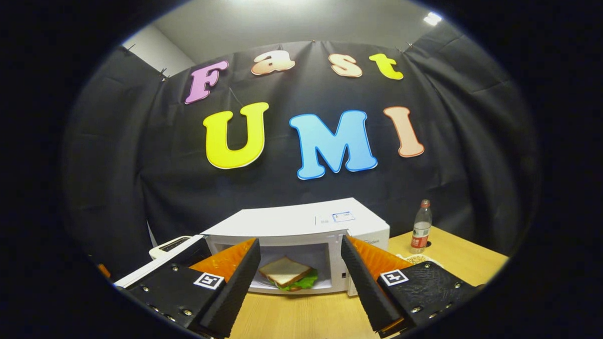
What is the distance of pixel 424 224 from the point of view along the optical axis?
0.375m

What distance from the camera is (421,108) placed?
0.646m

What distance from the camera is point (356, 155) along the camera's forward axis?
63.3cm

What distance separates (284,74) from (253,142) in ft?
1.428

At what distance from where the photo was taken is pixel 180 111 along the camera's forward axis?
2.125 ft

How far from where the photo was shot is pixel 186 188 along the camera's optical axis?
60.6cm

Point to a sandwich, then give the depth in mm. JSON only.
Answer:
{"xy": [286, 273], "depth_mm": 332}

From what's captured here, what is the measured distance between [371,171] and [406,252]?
39.9 cm

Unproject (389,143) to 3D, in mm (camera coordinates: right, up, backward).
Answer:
(399, 134, -637)

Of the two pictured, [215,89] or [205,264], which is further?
[215,89]

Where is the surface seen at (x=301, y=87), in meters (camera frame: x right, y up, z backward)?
(0.001, 0.440, -0.664)

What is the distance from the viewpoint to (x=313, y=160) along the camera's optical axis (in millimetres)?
631

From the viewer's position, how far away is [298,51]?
696 millimetres

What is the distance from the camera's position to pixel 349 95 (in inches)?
26.06

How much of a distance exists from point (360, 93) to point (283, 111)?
0.387 m

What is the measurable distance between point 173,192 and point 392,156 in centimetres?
106.1

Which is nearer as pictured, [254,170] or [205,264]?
[205,264]
